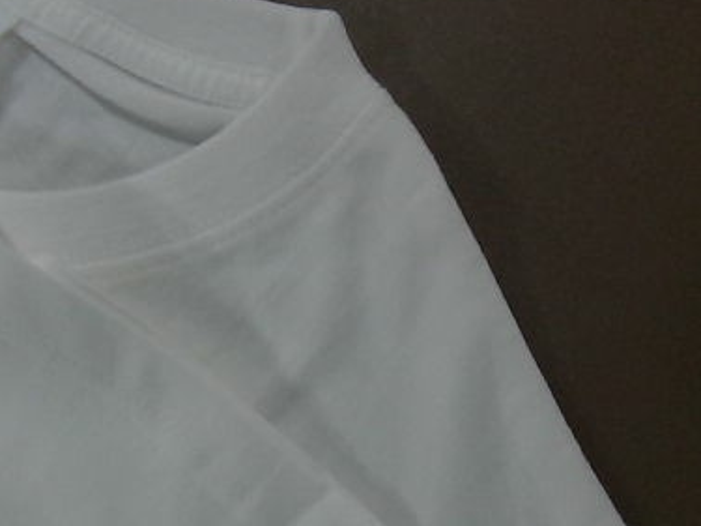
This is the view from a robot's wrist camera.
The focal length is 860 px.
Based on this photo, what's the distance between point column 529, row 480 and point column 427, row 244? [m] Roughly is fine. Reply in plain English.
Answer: Taking depth into account, point column 529, row 480 and point column 427, row 244 are 0.06 m apart.
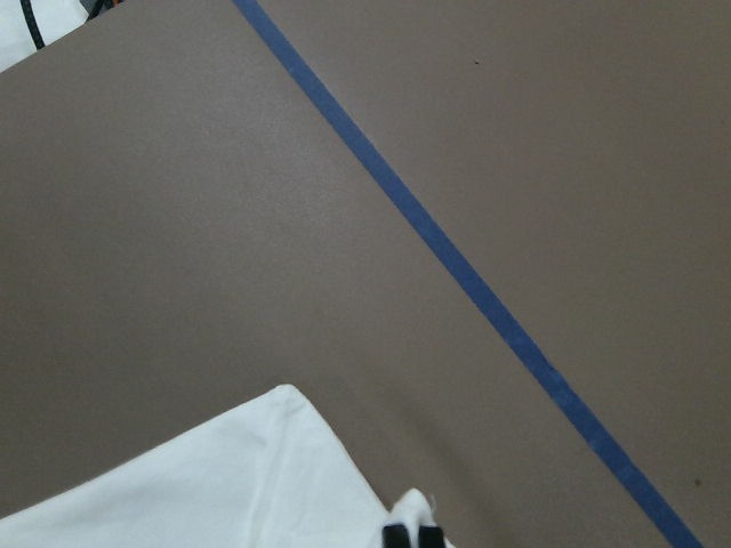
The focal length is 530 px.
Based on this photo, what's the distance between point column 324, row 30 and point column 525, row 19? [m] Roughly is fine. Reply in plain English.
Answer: Taking depth into account, point column 324, row 30 and point column 525, row 19 are 0.11 m apart.
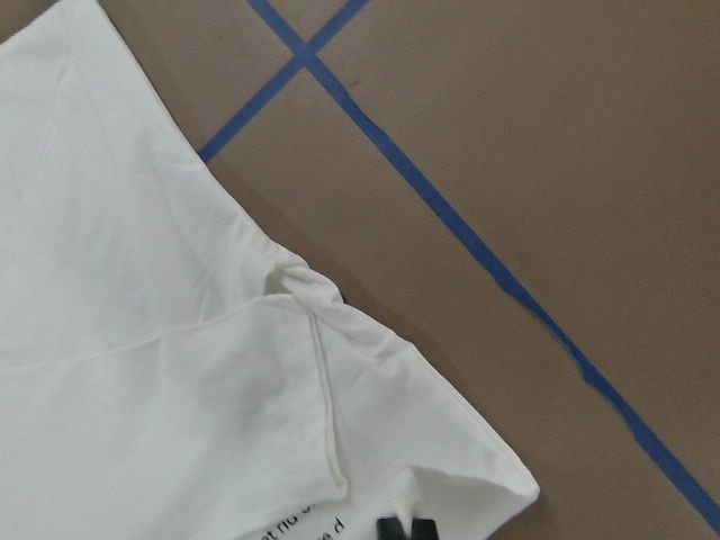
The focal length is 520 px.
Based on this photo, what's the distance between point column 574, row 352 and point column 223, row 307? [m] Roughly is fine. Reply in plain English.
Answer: Taking depth into account, point column 574, row 352 and point column 223, row 307 are 0.21 m apart.
